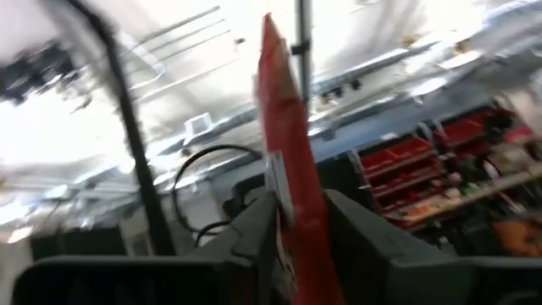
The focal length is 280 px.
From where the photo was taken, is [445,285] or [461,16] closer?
[445,285]

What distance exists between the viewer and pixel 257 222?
2.97 inches

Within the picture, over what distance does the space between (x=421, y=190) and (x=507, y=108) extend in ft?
5.61

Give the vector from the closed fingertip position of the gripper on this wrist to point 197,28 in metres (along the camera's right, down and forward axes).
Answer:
(-0.718, -1.221, 2.500)

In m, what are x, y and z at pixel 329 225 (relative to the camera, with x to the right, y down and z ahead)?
(0.020, 0.025, 0.095)

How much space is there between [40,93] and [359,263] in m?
3.24

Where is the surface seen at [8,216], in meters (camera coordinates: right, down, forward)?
(-3.578, 0.845, 3.687)

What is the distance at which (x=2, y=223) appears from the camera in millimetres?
3617

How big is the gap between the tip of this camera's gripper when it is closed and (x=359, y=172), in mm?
4303

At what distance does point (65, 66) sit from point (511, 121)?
17.127ft

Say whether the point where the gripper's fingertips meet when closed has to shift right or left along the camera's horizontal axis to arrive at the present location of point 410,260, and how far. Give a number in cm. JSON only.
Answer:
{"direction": "right", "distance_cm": 1.7}

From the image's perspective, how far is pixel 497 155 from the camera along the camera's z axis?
9.722ft

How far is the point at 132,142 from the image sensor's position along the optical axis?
0.66 metres

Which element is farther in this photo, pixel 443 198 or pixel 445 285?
pixel 443 198

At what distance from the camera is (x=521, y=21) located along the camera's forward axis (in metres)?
4.00

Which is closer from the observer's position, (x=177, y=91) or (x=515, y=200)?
(x=515, y=200)

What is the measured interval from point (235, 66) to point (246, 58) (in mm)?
174

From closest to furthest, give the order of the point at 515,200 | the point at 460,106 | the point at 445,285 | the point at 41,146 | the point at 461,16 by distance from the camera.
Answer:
the point at 445,285
the point at 515,200
the point at 41,146
the point at 461,16
the point at 460,106

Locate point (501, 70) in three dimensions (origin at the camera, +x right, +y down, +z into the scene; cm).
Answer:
(371.5, -134.6, 437.8)

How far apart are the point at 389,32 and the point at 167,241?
4024mm

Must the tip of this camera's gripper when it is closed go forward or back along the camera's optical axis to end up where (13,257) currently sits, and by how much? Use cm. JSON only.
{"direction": "forward", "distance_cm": 179.8}

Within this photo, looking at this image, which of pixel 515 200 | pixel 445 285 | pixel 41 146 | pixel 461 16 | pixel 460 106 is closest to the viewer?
pixel 445 285

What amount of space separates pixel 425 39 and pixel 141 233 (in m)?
5.40

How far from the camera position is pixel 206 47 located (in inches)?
114.10

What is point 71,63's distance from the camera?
2331mm

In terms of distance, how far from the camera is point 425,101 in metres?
4.54

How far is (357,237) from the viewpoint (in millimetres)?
72
